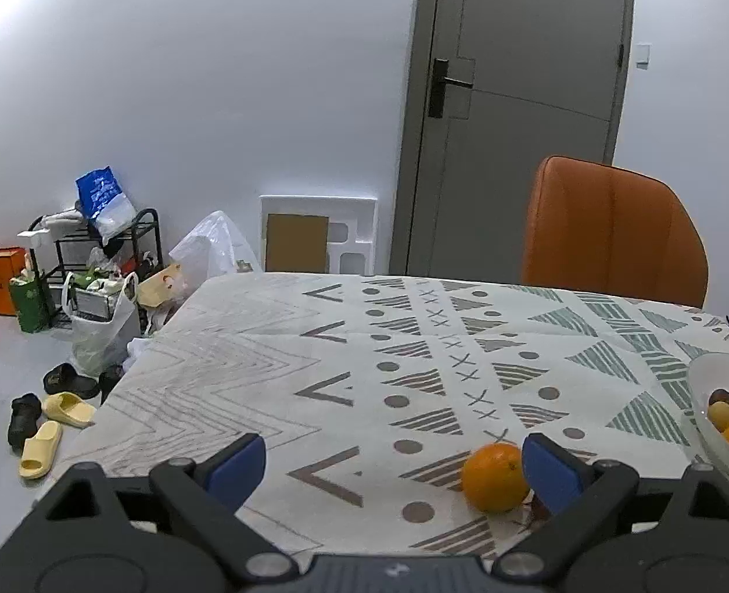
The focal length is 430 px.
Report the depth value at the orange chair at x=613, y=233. Roughly 0.75 meters from the viewpoint.
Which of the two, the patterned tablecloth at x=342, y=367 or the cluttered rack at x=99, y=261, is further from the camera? The cluttered rack is the more distant one.
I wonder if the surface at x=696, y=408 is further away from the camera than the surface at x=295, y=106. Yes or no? no
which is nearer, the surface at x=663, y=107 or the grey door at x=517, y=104 The surface at x=663, y=107 sits closer.
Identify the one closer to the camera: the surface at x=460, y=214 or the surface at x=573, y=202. The surface at x=573, y=202, by the look of it.
